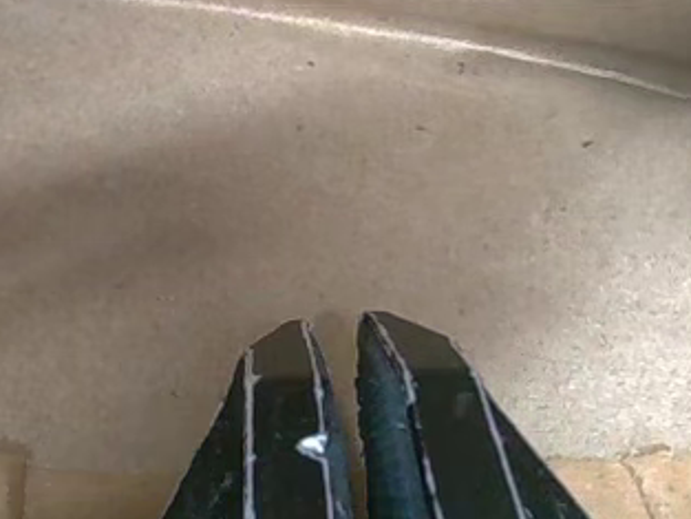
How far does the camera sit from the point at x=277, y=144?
0.118 m
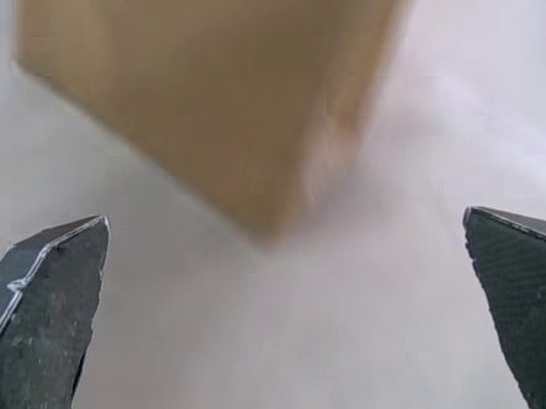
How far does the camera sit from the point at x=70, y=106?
0.277 m
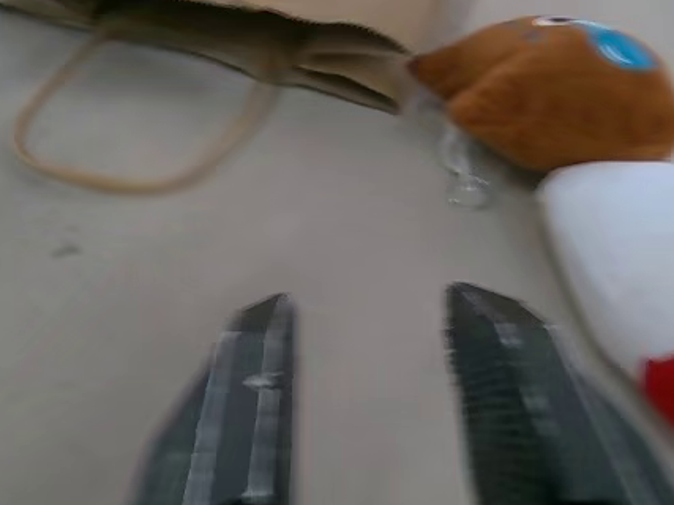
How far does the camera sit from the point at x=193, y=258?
0.205 m
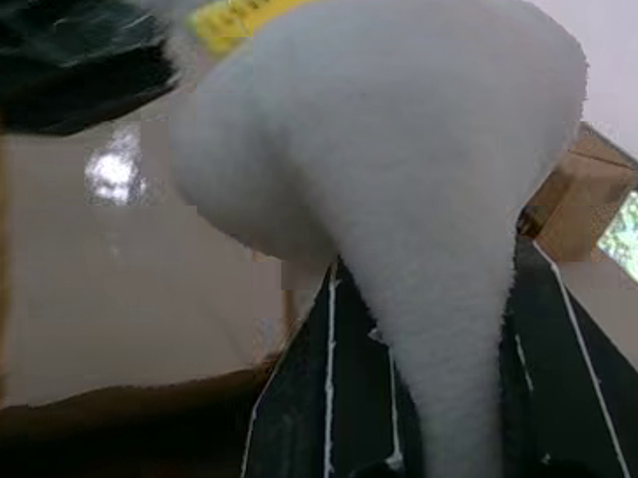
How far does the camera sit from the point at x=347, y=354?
0.062 m
